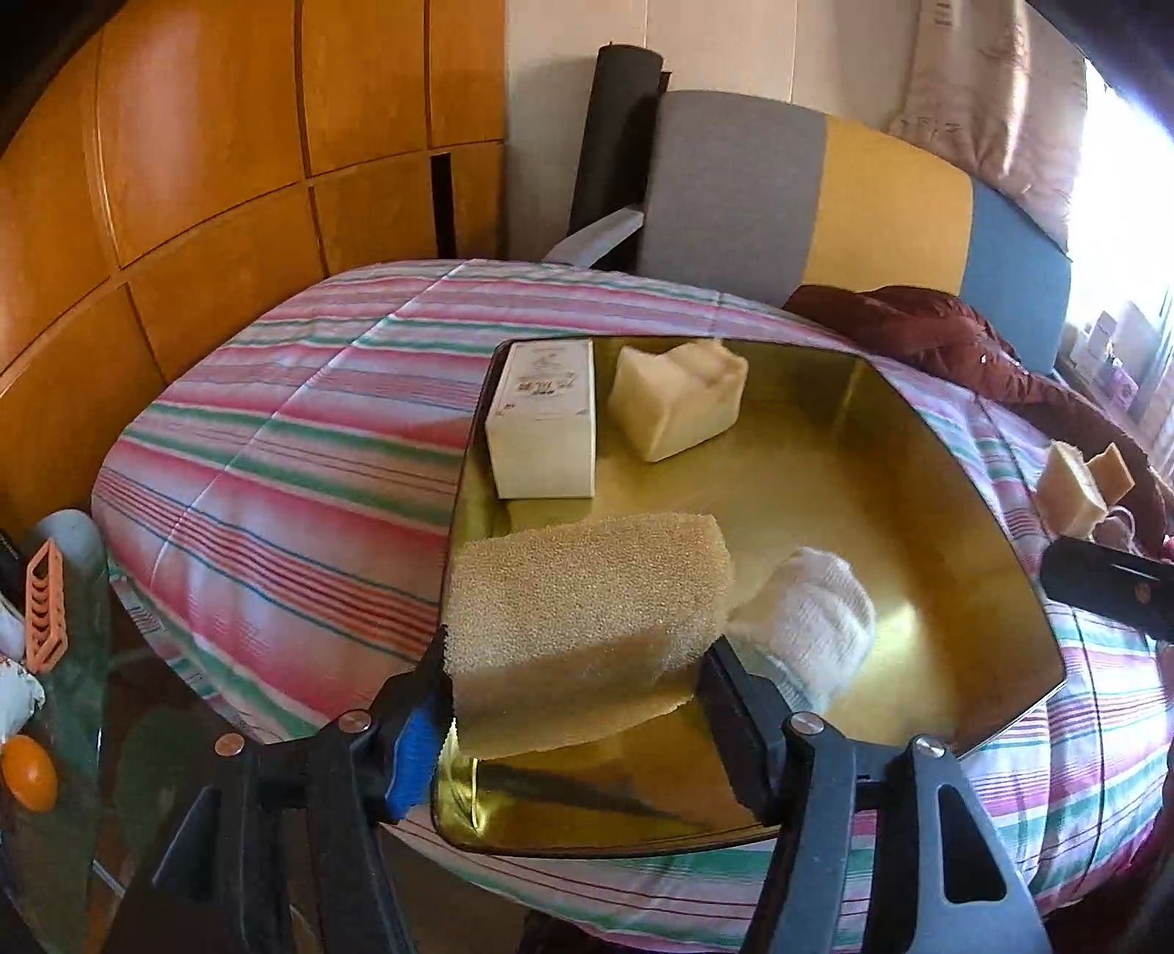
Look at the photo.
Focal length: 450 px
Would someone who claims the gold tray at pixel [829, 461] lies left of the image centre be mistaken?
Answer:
yes
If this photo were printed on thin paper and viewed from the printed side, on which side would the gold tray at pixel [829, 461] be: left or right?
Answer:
right
